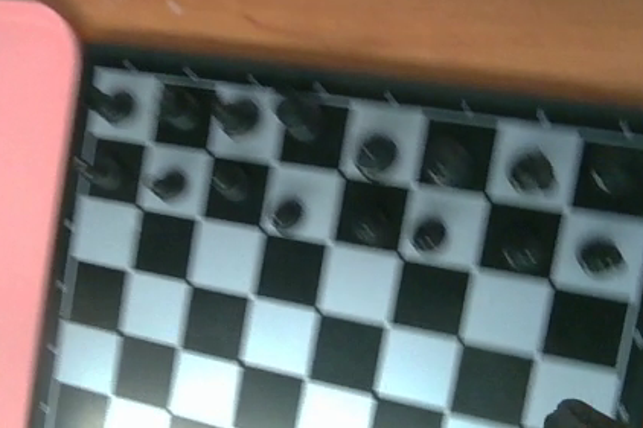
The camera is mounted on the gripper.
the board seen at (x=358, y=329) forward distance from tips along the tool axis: 14.8 cm
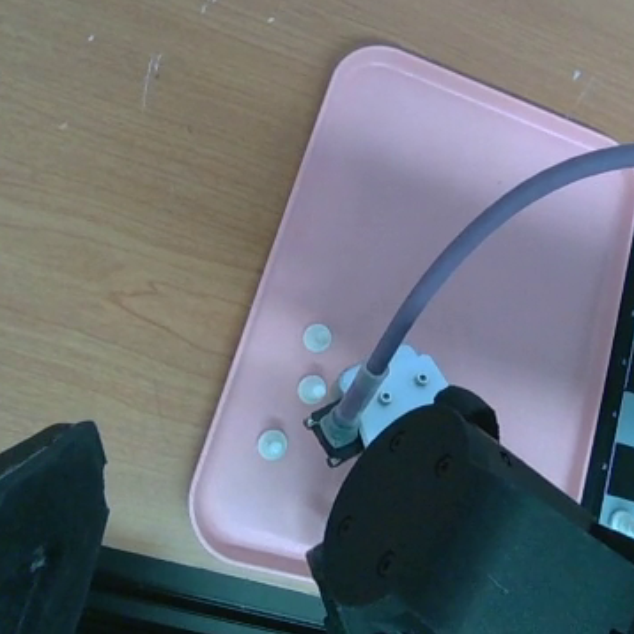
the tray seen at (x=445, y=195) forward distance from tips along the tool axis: 32.8 cm
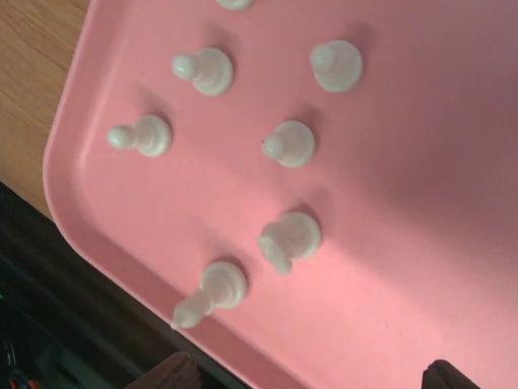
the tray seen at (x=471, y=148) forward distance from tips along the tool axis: 5.4 cm
